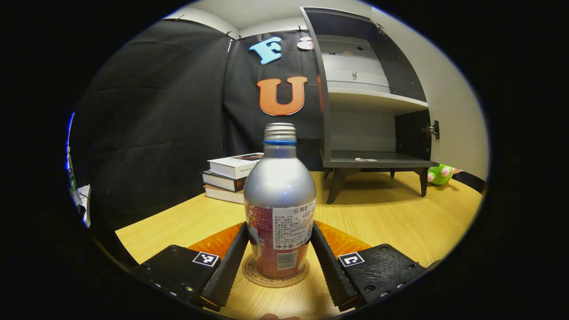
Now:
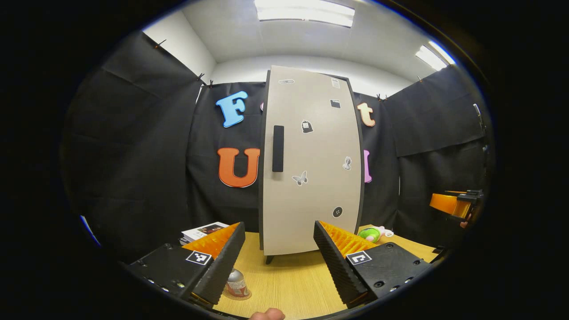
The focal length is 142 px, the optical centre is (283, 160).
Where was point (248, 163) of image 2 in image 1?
[292, 90]
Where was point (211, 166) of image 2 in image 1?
[250, 98]
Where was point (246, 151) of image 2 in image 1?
[289, 79]
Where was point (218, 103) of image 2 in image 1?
[251, 48]
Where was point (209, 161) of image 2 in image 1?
[247, 94]
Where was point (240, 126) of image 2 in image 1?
[278, 61]
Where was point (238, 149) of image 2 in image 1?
[280, 78]
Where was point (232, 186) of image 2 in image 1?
[275, 115]
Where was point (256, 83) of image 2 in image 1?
[287, 31]
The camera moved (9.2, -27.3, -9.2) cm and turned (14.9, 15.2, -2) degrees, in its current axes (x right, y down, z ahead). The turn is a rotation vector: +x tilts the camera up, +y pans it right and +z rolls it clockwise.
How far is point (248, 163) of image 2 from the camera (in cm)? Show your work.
In image 1: (292, 90)
Lens distortion: too large to triangulate
Depth by eye ≈ 89.7 cm
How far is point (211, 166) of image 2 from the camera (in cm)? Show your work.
In image 1: (250, 98)
Lens distortion: too large to triangulate
Depth by eye ≈ 87.3 cm
